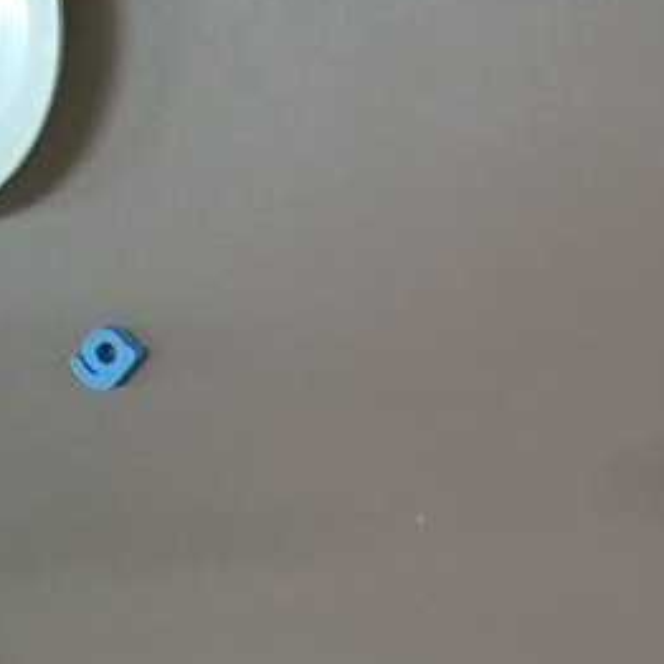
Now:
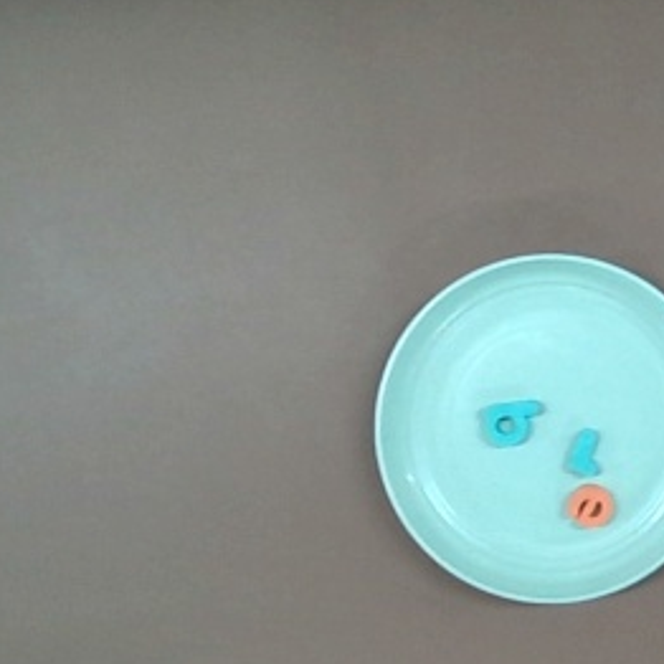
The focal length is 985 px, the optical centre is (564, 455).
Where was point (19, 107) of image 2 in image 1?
out of view
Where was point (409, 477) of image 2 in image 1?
out of view
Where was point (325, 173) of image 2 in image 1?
out of view
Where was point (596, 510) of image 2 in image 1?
out of view
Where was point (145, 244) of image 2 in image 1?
out of view
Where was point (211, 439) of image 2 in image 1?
[619, 224]
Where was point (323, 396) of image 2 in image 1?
out of view
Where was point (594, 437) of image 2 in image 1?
out of view
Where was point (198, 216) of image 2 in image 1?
out of view
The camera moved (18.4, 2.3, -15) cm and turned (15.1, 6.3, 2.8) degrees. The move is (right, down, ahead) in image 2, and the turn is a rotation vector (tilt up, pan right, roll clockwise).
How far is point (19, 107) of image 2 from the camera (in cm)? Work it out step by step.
Same point in image 1: out of view, so can't triangulate
Depth by eye ≈ 56.6 cm
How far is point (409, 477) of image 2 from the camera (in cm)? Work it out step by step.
Same point in image 1: out of view, so can't triangulate
Depth by eye ≈ 56.9 cm
